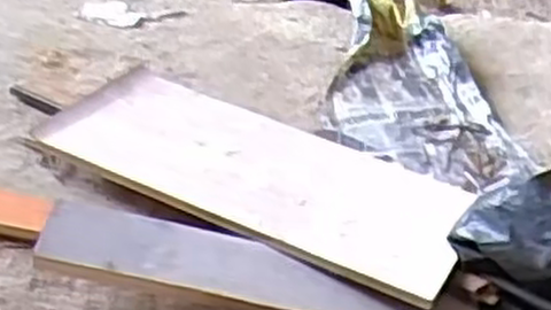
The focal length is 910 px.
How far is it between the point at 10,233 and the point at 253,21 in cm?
41.3

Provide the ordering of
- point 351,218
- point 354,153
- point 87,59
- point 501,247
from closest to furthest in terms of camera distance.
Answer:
point 501,247
point 351,218
point 354,153
point 87,59

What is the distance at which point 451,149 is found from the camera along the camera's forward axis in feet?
3.037

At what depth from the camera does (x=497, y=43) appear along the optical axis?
1095 millimetres

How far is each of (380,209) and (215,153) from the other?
0.162 m

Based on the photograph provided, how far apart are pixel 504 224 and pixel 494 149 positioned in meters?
0.218

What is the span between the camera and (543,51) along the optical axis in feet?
3.546

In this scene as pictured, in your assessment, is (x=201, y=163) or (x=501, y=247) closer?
(x=501, y=247)

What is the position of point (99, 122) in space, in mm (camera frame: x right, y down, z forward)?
(-166, -31, 869)

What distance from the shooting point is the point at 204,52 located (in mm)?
1027

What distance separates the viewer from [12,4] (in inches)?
42.05

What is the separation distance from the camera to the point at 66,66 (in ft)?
3.243

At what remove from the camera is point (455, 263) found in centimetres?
75.1

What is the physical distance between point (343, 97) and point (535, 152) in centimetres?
20.9

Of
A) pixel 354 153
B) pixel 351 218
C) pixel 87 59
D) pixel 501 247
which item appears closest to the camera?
pixel 501 247

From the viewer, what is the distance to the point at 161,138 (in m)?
0.848

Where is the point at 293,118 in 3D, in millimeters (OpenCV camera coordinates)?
(19, -38, 948)

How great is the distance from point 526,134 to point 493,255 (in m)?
0.264

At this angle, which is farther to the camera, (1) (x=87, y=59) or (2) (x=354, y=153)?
(1) (x=87, y=59)

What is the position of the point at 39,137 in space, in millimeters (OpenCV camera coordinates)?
(-215, -17, 843)

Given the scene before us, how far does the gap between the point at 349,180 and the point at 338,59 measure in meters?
0.218

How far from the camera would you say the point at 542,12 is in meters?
1.219

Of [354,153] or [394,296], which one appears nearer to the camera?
[394,296]
